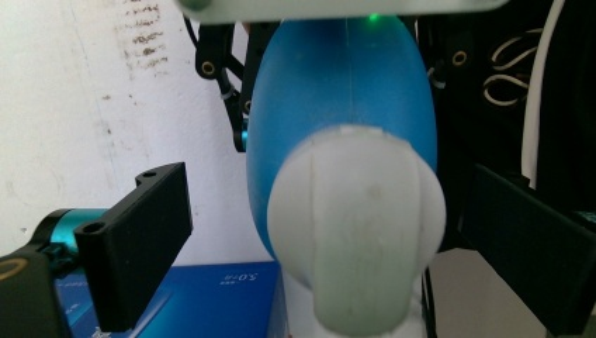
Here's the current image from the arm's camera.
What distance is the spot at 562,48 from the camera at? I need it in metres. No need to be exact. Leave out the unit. 0.31
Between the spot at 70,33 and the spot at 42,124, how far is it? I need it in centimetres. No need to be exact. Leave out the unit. 9
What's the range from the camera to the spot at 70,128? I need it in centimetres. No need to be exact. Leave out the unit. 29
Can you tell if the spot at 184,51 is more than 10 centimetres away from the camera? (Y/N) Y
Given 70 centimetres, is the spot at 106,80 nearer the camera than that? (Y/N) Y
